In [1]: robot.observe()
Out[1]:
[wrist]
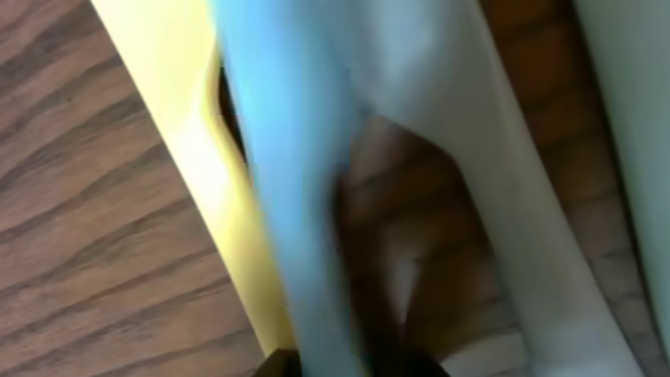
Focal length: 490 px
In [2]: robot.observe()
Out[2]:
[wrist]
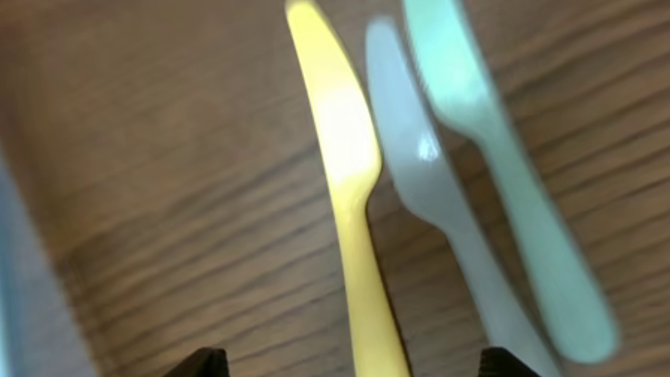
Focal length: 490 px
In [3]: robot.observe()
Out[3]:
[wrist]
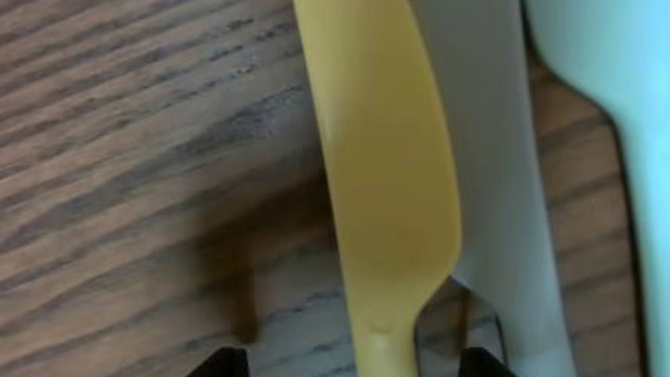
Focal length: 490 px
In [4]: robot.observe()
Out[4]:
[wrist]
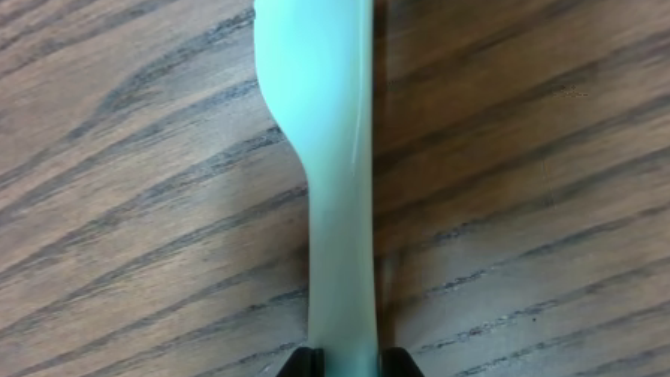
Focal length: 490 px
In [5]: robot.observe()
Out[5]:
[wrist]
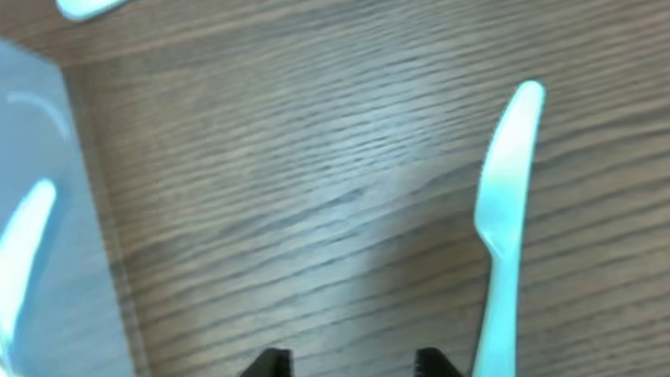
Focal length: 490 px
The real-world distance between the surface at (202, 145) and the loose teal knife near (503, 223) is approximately 15.1 cm.
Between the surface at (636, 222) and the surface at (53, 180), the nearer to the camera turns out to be the surface at (636, 222).
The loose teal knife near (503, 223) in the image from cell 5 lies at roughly 22.3 cm from the camera.
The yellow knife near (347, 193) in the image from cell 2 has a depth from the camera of 19.0 cm.
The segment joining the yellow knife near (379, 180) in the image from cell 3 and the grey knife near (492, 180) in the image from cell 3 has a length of 2.1 cm.
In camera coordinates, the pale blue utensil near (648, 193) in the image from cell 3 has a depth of 8.6 cm.
